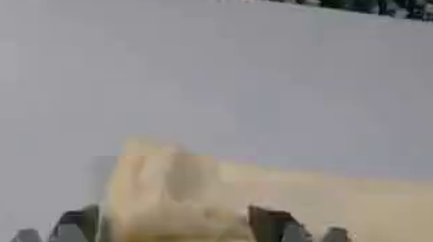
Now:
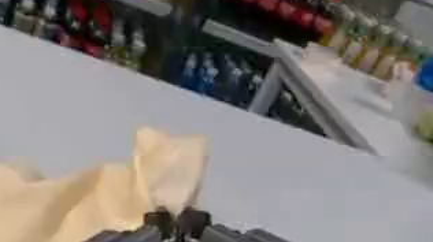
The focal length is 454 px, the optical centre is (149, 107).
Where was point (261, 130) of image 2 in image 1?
out of view
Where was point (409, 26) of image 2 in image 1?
out of view
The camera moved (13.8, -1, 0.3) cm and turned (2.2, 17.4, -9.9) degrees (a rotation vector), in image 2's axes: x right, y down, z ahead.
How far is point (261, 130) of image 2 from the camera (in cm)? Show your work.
In image 1: out of view, so can't triangulate
Estimated depth ≈ 65.9 cm
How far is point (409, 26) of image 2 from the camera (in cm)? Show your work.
In image 1: out of view, so can't triangulate
Estimated depth ≈ 178.8 cm
